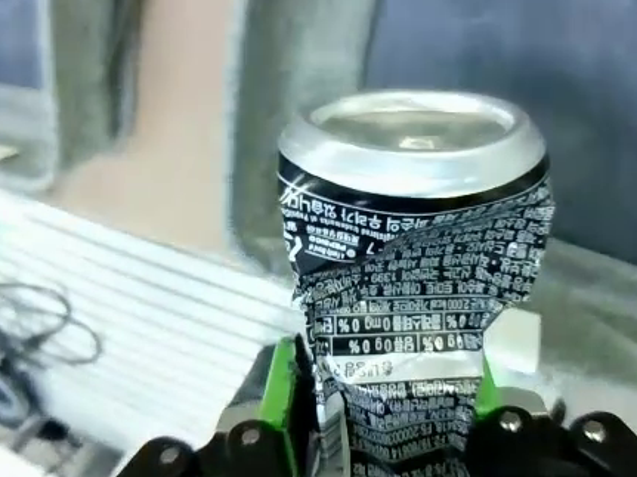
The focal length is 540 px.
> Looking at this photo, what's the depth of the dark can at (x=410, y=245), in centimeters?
10.9 centimeters
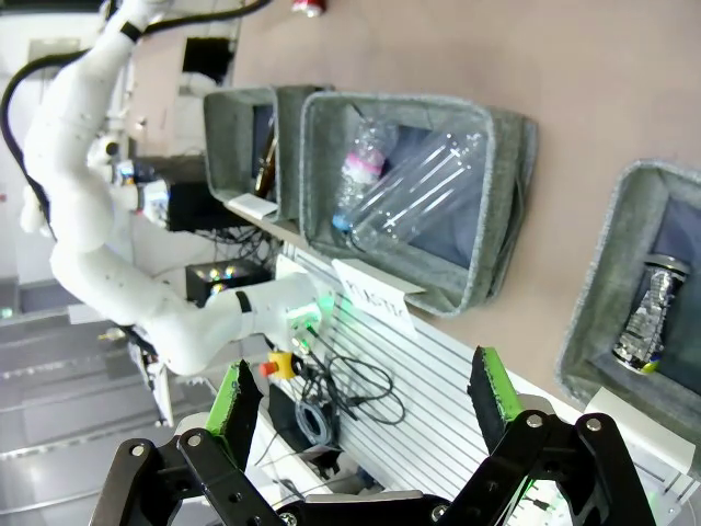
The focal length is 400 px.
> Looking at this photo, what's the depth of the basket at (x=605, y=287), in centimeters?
33.0 centimeters
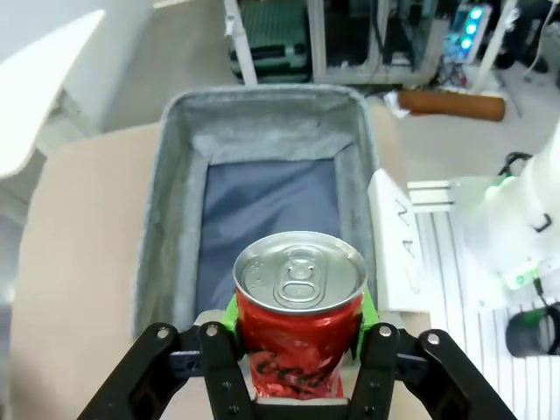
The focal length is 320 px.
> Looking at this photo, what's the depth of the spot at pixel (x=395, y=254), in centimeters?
25.8 centimeters
